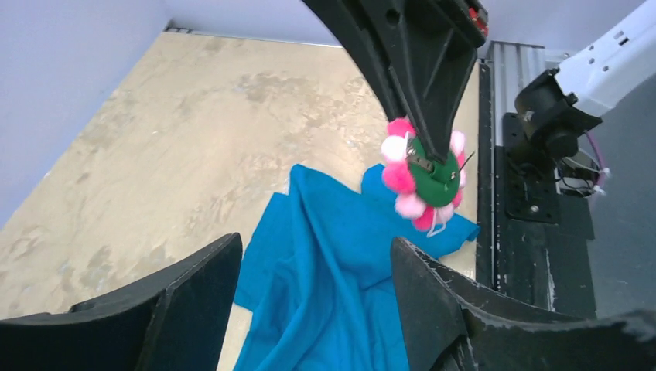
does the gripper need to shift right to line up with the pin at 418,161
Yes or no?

Yes.

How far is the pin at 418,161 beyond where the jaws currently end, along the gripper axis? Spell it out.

Two inches.

